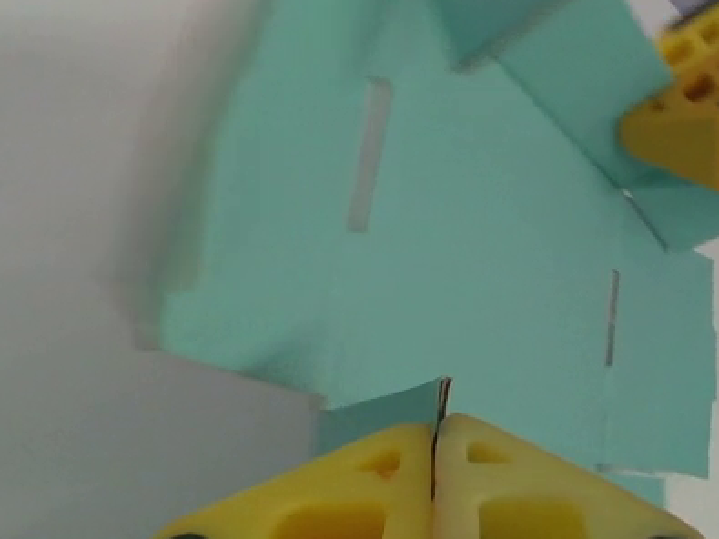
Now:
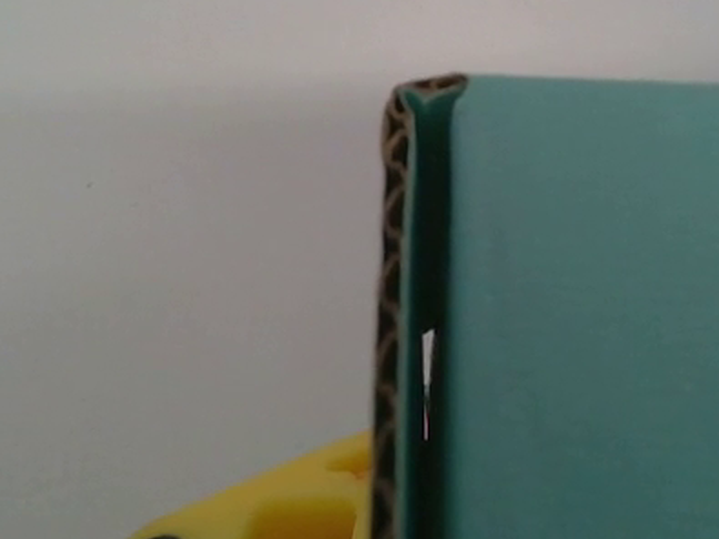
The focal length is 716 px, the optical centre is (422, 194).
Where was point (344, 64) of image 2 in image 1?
[15, 24]
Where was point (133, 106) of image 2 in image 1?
out of view
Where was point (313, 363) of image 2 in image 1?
[1, 230]
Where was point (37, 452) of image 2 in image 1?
out of view
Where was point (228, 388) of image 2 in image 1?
out of view
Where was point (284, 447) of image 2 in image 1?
out of view
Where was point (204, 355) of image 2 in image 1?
out of view
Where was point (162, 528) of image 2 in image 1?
on the gripper
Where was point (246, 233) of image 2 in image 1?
out of view
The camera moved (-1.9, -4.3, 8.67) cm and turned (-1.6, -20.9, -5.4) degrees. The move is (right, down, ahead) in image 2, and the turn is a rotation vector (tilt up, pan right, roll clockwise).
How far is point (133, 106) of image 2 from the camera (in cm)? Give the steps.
In image 1: out of view, so can't triangulate
Depth by eye ~ 18.8 cm
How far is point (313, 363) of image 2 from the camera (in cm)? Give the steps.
In image 1: (1, 230)
Lens distortion: small
Corrected for the turn = (1, 230) rotated by (1.6, 20.9, 5.4) degrees = (301, 183)
Shift in y = 183 - 363 = -180 px
Pixels from centre = 183 - 194 = -11 px
Depth = (focal length * move down - pixels from centre * move ahead) / shift = (716 * (-4.3) - (-11) * 8.67) / (-180) = (-3078.8 - (-95.37)) / (-180) = -2983.43 / (-180) = 16.6 cm
